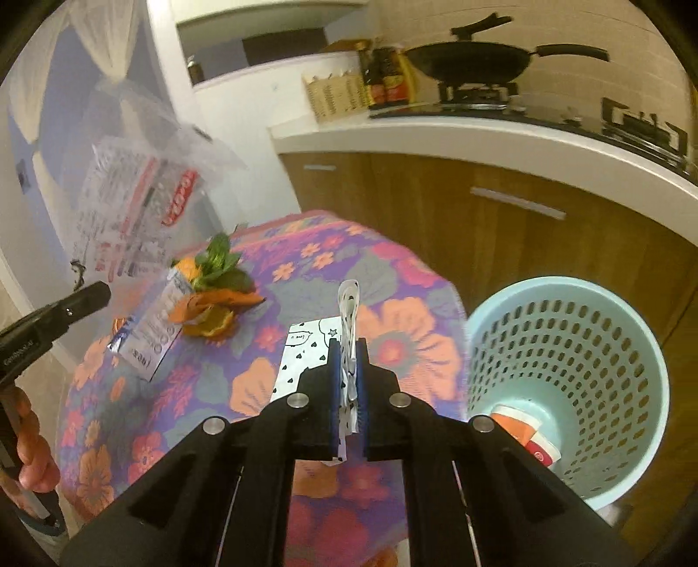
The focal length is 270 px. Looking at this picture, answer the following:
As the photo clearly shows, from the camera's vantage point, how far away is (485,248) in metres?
0.40

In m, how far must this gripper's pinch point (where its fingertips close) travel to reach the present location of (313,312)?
0.12

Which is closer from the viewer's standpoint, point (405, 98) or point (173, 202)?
point (173, 202)

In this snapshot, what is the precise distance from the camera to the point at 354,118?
0.63 meters

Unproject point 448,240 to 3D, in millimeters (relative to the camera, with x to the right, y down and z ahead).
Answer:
(180, -78, 456)

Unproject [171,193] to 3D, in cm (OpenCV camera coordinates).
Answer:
(-10.9, -5.5, 13.3)

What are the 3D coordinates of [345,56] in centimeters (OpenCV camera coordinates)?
(-0.8, -81.5, 70.9)

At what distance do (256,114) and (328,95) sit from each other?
225 mm

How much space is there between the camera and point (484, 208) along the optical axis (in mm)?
354

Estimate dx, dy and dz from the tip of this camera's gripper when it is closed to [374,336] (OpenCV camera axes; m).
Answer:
(0.020, 0.005, 0.075)

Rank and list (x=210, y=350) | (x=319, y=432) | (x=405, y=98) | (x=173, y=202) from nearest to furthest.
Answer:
1. (x=319, y=432)
2. (x=173, y=202)
3. (x=210, y=350)
4. (x=405, y=98)

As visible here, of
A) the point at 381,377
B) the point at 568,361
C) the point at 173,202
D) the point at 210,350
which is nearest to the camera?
the point at 381,377

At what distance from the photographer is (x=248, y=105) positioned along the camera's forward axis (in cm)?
62.4

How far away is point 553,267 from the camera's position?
0.987 feet

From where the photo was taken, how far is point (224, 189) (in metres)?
0.69

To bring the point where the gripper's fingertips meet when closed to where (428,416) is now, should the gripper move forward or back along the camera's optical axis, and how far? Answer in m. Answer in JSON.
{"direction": "back", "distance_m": 0.059}

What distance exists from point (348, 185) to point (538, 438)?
64.6cm

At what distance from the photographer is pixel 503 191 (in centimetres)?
31.1

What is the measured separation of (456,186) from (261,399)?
0.38 metres

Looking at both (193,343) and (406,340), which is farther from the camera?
(193,343)

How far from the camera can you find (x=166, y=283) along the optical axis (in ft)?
0.86

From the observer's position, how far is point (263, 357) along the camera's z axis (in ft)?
0.72

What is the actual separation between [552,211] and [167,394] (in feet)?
1.58

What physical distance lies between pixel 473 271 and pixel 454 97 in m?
0.41

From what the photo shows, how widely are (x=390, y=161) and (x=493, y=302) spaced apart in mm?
314

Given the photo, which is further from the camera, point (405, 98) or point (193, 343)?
point (405, 98)

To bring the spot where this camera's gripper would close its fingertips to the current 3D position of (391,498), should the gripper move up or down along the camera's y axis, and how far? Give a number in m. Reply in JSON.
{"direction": "down", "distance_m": 0.085}
